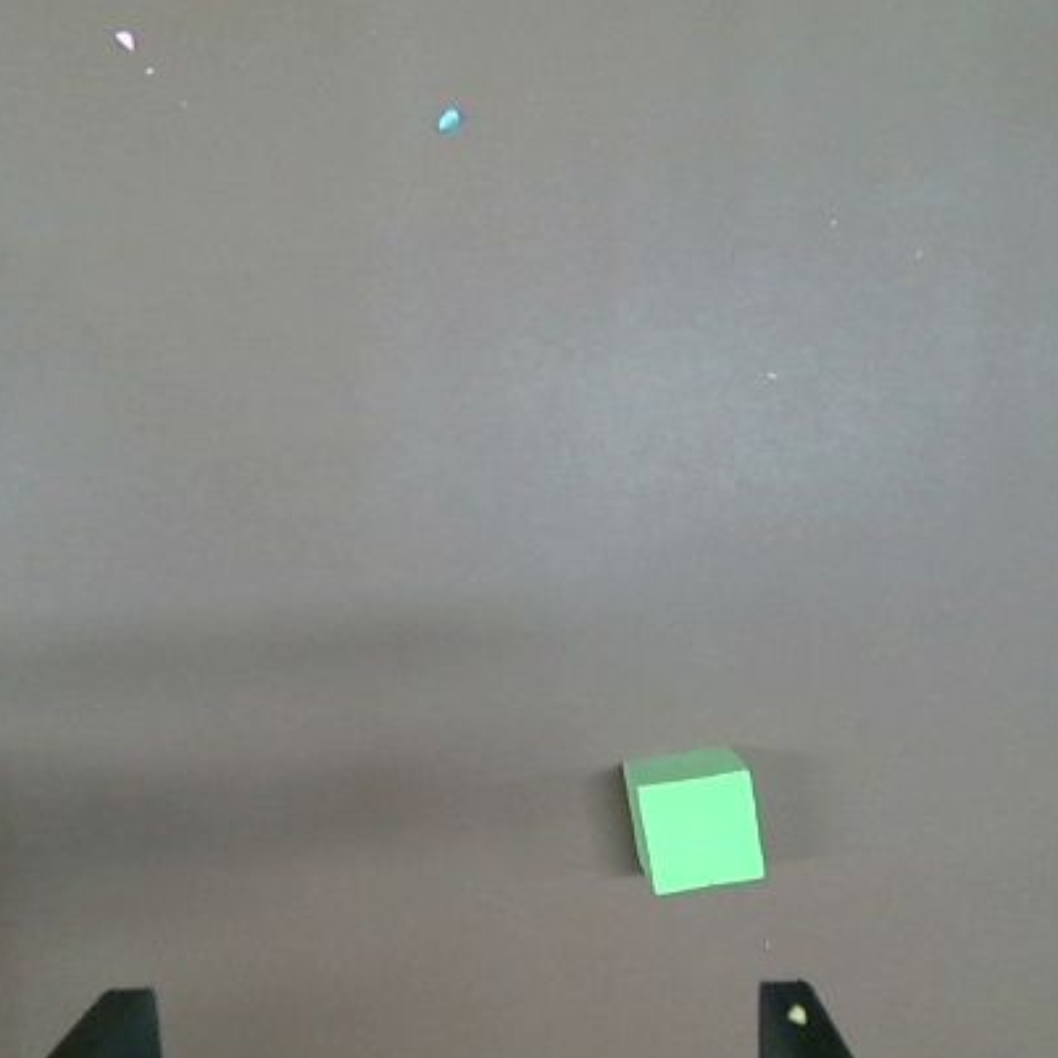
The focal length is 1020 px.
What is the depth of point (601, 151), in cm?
54.9
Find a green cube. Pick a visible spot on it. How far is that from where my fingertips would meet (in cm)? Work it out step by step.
Where the fingertips would meet: at (462, 998), depth ≈ 16.4 cm
Green cube: at (690, 801), depth ≈ 52.9 cm
Ahead = object depth − fingertip depth = 52.9 − 16.4 = 36.5 cm
Right of the fingertips ≈ 9.4 cm
Down from the fingertips ≈ 3.0 cm
Straight-line distance = √(ahead² + right² + down²) = √(36.5² + 9.4² + 3.0²) = 37.8 cm
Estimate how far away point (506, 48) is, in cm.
54.3
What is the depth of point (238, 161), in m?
0.55
